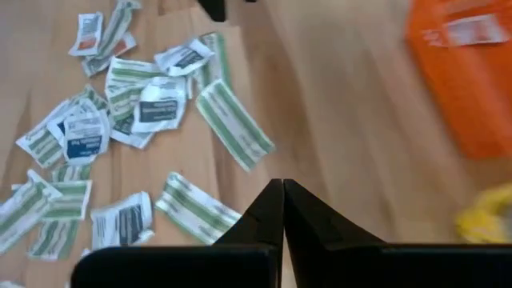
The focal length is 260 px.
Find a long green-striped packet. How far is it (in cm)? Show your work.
Position in the image: (200, 214)
Endpoints: (183, 228), (206, 193)
Size in the image = √((206 - 183)² + (228 - 193)²) = 42 px
Physical size ≈ 3.3 cm
Depth = focal length · physical size / size in the image = 260 · 3.3 / 42 = 20.4 cm
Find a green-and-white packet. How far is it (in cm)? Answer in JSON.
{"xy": [50, 249], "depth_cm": 21.9}
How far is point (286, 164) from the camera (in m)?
0.22
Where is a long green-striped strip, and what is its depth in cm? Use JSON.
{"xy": [235, 149], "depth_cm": 22.7}
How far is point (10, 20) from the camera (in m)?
0.32
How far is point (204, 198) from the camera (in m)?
0.22
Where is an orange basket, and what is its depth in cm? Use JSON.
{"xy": [466, 71], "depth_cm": 21.7}
